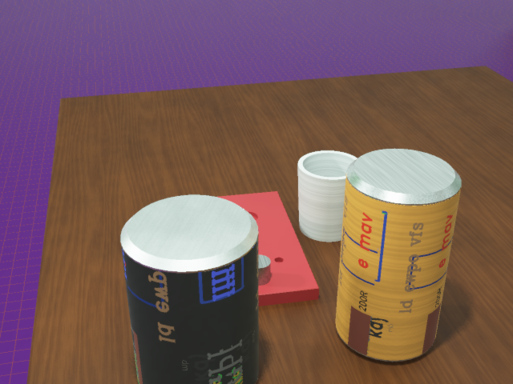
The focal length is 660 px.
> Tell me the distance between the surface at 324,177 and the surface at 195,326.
206 mm.
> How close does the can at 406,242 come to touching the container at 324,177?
76 mm.
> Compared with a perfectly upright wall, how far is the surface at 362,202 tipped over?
0°.
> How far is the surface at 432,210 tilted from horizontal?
90°.
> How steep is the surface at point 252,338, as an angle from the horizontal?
90°.
